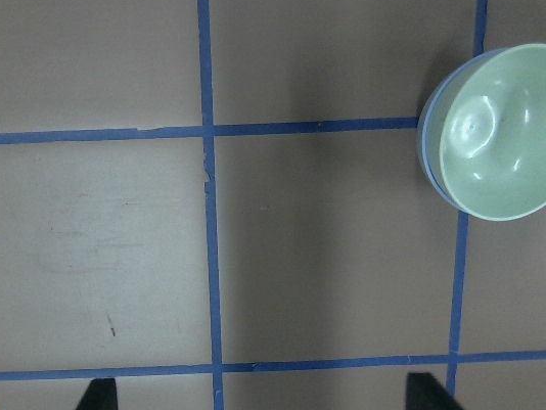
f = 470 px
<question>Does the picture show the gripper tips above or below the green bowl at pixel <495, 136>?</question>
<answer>Below</answer>
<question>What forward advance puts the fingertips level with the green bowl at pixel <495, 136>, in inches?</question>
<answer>11.0</answer>
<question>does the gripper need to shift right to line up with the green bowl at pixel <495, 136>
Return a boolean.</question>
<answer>True</answer>
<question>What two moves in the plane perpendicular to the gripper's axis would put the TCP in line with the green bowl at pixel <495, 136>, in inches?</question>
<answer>right 9.1 and up 3.8</answer>
